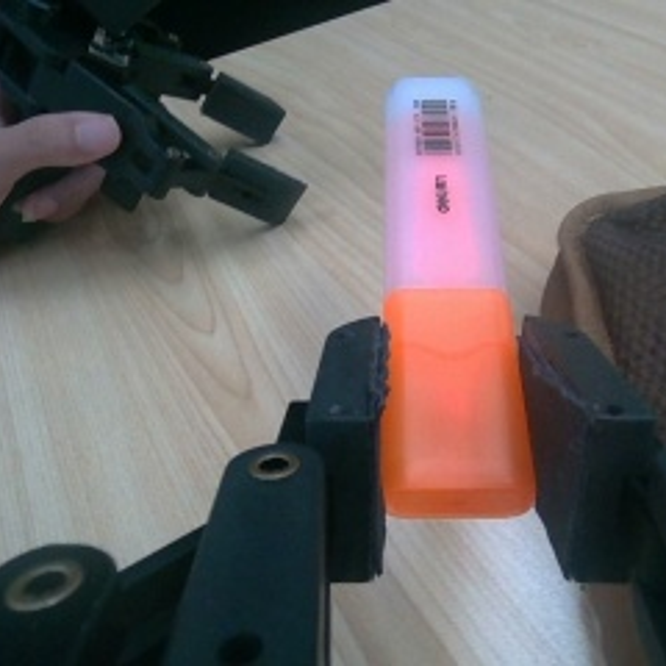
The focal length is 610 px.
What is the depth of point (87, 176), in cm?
27.8
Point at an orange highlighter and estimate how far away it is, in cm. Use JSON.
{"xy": [456, 462], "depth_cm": 8.6}
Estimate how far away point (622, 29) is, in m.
0.407
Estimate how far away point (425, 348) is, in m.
0.097
